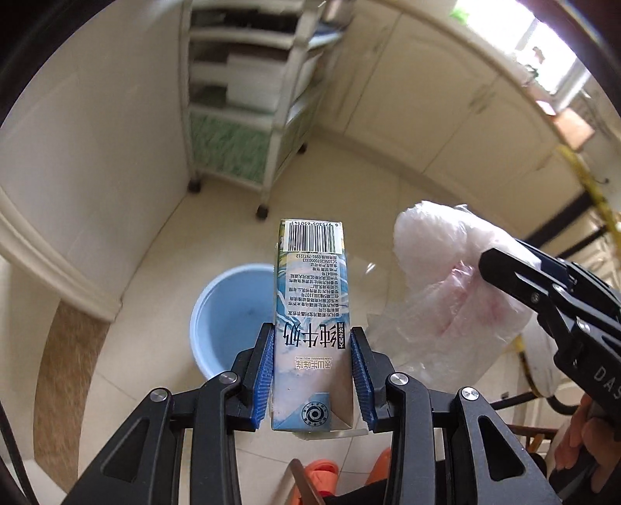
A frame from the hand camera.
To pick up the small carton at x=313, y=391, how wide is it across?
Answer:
35mm
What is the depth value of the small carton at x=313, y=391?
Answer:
106mm
